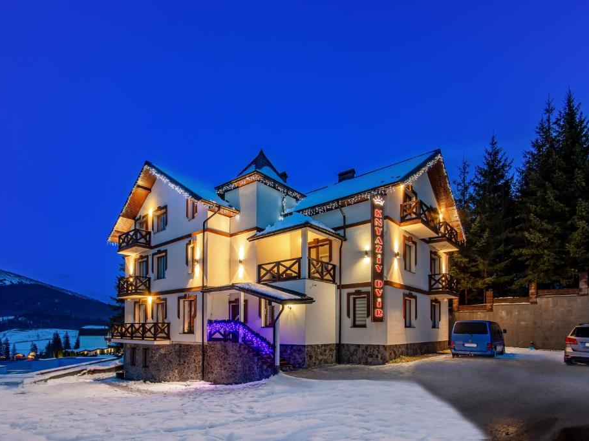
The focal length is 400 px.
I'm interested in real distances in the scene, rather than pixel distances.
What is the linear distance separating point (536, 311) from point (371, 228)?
1192 centimetres

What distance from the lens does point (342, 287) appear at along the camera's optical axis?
19.7 meters

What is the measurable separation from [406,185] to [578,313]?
11.2m

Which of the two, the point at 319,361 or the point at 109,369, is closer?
the point at 319,361

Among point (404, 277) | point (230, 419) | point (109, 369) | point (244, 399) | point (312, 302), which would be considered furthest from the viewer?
point (109, 369)

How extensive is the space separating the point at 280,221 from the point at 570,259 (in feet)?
57.0

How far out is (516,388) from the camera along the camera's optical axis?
36.8ft

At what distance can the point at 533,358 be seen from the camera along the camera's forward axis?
17604 mm

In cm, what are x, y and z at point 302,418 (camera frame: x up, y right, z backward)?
(-415, 17, -841)

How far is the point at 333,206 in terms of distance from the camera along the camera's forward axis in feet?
67.9

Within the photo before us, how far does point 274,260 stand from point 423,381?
10463mm

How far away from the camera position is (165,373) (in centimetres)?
2266

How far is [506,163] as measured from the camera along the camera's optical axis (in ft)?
113

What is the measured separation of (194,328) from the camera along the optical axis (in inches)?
839

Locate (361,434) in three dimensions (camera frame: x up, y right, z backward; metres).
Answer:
(-3.83, 1.20, -7.20)

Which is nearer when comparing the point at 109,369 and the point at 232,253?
the point at 232,253

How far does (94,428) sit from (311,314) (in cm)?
1090

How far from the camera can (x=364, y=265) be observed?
19009 mm

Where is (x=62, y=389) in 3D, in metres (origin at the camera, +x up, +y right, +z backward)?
(-8.35, -11.48, -19.67)

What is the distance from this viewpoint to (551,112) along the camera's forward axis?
101ft

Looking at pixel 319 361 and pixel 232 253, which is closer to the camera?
pixel 319 361

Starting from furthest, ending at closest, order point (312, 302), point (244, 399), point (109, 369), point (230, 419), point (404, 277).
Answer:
point (109, 369) → point (404, 277) → point (312, 302) → point (244, 399) → point (230, 419)

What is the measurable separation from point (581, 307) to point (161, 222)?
24.0 meters
